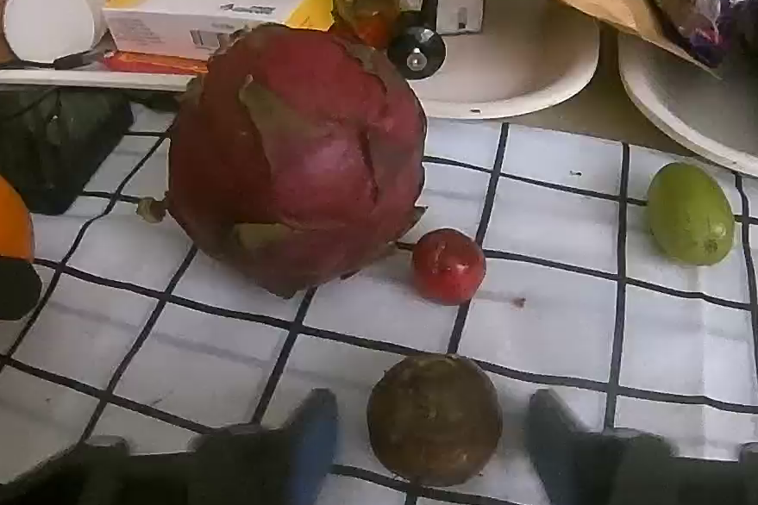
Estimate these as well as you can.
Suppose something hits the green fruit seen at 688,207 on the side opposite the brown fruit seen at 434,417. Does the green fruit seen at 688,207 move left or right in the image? left
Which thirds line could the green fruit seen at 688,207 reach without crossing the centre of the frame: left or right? right
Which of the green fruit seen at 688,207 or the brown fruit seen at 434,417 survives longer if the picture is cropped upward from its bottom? the green fruit
